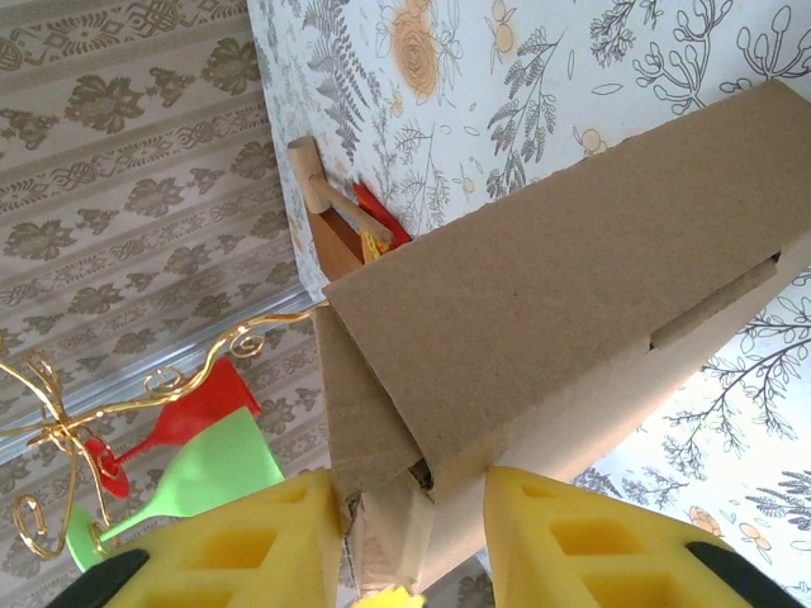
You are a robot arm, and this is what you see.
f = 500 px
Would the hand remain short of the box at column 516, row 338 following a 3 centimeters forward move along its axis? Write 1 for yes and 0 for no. 0
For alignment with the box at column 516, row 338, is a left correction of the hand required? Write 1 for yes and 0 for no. 0
